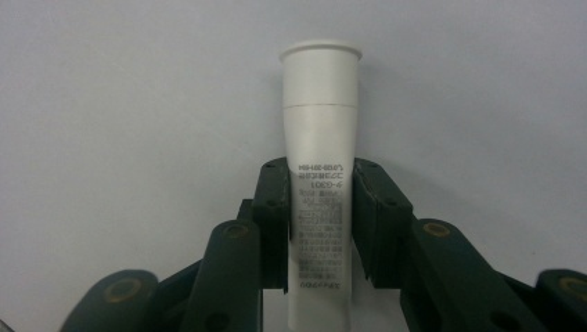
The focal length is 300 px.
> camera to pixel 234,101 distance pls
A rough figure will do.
0.11 metres
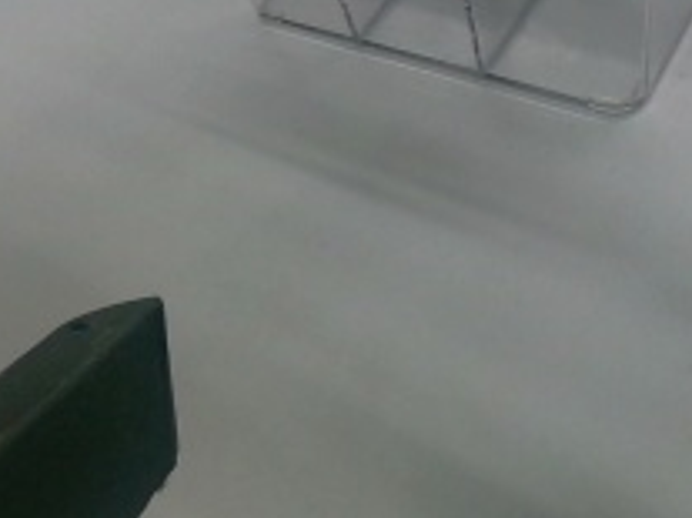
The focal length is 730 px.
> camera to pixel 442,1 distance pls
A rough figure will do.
0.18 metres
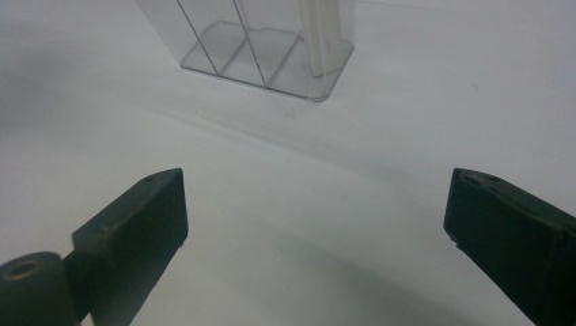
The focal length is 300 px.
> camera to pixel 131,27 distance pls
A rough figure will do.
0.28 metres
